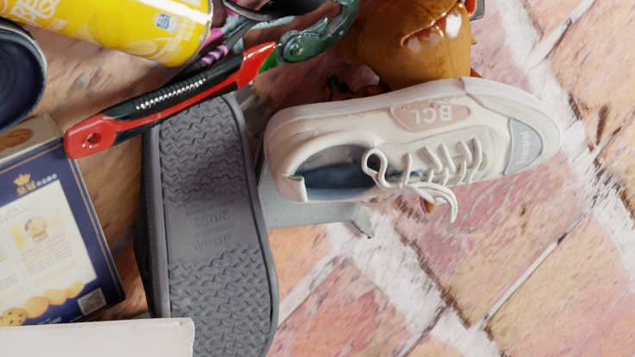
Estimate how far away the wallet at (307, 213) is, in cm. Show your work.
Opposite edges: (255, 173), (373, 235)
True span parallel to the image plane ≈ 12.1 cm
Span in pixels = √((373 - 255)² + (235 - 173)²) = 133 px
Focal length ≈ 790 px
Depth = focal length × true span / span in pixels = 790 × 12.1 / 133 = 71.9 cm
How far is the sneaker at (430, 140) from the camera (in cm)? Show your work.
Opposite edges: (275, 183), (561, 130)
True span parallel to the image plane ≈ 22.9 cm
Span in pixels = √((561 - 275)² + (183 - 130)²) = 291 px
Depth = focal length × true span / span in pixels = 790 × 22.9 / 291 = 62.2 cm
